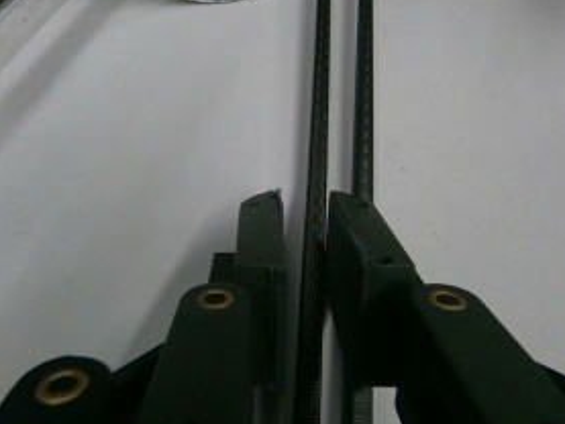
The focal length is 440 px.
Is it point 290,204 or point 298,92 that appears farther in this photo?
point 298,92

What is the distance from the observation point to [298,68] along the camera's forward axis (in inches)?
5.71

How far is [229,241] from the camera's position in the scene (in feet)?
0.379

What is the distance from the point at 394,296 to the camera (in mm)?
74

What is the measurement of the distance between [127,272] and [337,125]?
7.6 centimetres

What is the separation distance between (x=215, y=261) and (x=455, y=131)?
0.098 m

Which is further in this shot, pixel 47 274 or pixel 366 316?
pixel 47 274

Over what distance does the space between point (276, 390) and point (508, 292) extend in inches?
3.00

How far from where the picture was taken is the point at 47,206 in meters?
0.111

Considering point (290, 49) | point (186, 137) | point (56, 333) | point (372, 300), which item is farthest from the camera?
point (290, 49)

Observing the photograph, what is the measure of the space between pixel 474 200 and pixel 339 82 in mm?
56

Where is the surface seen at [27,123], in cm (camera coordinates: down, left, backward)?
(-2.5, 7.1, -12.0)

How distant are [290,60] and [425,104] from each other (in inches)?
1.85

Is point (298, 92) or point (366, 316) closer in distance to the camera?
point (366, 316)

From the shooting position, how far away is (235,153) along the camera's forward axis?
127 mm

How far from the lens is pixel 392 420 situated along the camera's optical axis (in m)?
0.088

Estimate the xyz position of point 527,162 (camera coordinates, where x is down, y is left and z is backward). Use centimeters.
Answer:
(-1.6, -7.9, -14.5)

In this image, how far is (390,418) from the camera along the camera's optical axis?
3.47 inches

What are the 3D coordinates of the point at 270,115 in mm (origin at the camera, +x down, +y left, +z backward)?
(-30, 4, -135)

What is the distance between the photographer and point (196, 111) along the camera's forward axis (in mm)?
131

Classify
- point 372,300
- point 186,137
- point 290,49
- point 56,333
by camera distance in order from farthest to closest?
point 290,49
point 186,137
point 56,333
point 372,300

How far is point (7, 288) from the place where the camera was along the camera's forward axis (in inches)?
3.98
